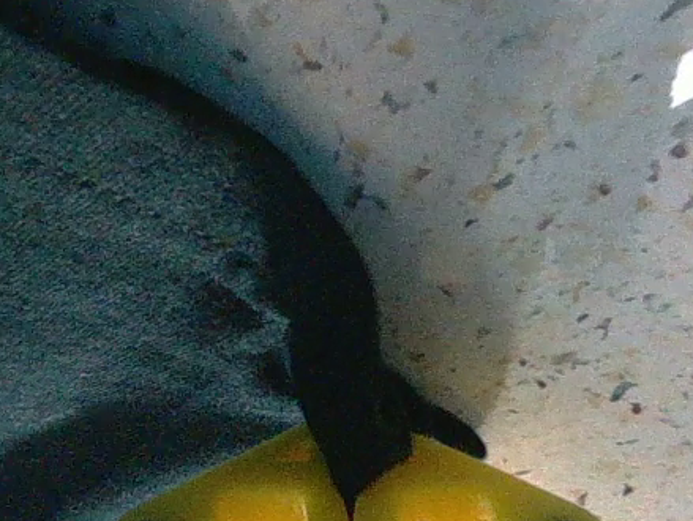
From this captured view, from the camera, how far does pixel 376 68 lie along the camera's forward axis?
60 millimetres

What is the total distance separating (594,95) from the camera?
5.9 cm

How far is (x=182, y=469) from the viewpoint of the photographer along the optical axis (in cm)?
9.9

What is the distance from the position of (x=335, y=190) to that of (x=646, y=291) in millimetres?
38

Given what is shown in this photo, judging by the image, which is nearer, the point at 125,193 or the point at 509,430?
the point at 125,193

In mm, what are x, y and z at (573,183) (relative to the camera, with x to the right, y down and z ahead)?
(24, -8, 65)

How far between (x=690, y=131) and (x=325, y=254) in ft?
0.130

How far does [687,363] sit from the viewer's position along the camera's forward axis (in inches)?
3.10

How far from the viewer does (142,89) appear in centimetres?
6.2

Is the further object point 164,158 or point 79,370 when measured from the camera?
point 79,370

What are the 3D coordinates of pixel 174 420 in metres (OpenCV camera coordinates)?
(-0.026, 0.024, 0.093)

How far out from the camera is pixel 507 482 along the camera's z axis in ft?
0.238

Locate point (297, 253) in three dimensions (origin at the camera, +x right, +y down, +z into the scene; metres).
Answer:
(-0.006, -0.001, 0.070)

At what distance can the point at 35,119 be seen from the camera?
0.208 ft

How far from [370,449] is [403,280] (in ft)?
0.072

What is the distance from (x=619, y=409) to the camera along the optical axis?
0.085 meters

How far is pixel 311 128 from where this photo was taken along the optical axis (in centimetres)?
6.5

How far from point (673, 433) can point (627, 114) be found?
0.050 meters

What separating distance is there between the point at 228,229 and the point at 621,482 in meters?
0.070

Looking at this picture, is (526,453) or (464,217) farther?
(526,453)
